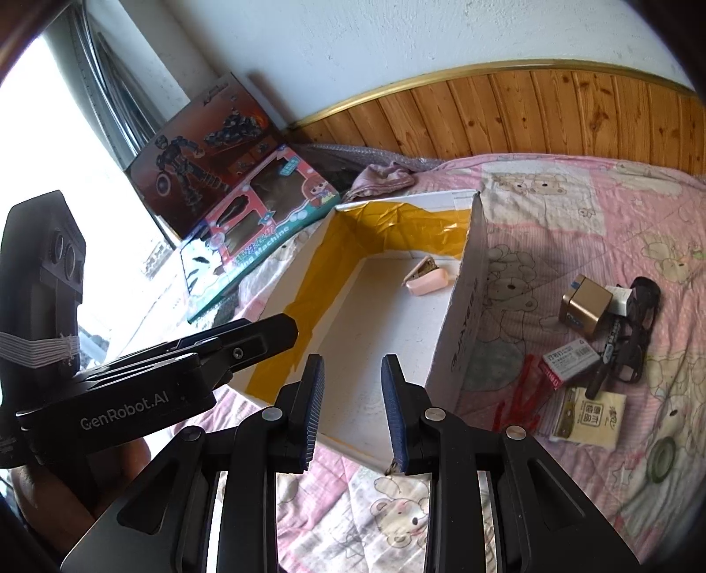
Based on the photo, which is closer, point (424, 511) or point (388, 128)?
point (424, 511)

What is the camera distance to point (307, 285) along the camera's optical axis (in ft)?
1.28

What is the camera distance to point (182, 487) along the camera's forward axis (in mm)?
45

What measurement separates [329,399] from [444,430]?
0.29 meters

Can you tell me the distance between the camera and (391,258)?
0.46 metres

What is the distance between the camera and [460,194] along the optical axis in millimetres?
299

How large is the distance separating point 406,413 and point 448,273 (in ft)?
1.08

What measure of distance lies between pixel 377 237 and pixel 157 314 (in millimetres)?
4451

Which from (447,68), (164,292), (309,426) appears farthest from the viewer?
(164,292)

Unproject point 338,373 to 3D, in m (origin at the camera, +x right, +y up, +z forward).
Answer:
(-0.015, -0.110, 0.361)

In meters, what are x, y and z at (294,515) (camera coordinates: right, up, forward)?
(-0.065, -0.268, 0.239)

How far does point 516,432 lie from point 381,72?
685mm

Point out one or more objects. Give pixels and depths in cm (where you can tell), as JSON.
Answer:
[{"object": "black marker", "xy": [611, 352]}, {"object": "toy washing-machine box", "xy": [265, 234], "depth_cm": 61.3}, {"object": "white-and-red staple box", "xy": [569, 359], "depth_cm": 19.8}, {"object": "flat paper packet", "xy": [588, 414]}, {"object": "gold cube", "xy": [585, 304]}, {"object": "dark robot toy box", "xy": [207, 150], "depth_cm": 64.7}]

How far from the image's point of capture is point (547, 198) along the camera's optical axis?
1.231 ft

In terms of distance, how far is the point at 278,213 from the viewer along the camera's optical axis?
62.7 cm

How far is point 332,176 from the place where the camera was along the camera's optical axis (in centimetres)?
71.7

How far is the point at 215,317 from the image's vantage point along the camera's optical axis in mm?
576

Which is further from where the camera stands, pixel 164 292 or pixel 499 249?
pixel 164 292
